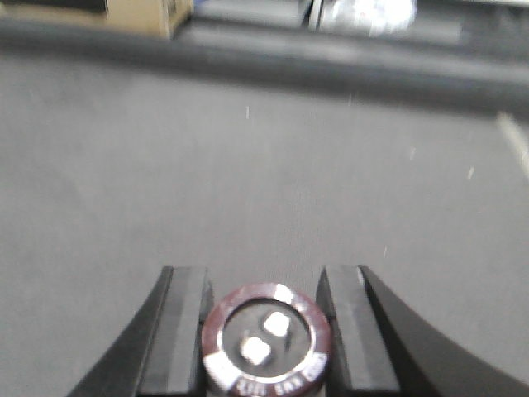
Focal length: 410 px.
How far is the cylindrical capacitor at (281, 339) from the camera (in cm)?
8.6
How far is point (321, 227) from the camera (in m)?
0.558
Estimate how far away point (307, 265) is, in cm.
50.7
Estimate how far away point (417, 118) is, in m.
0.795
